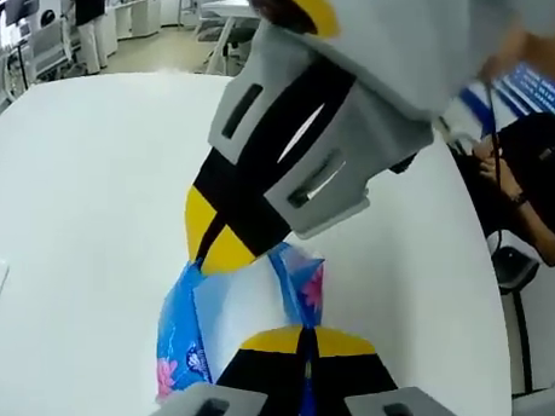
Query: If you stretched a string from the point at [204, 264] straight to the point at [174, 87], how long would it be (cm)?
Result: 39 centimetres
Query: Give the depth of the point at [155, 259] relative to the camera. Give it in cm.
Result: 20 centimetres
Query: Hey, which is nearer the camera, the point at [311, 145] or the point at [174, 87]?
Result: the point at [311, 145]
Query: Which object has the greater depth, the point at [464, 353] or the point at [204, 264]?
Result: the point at [464, 353]
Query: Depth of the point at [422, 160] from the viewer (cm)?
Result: 34 centimetres
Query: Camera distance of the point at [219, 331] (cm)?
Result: 12 centimetres
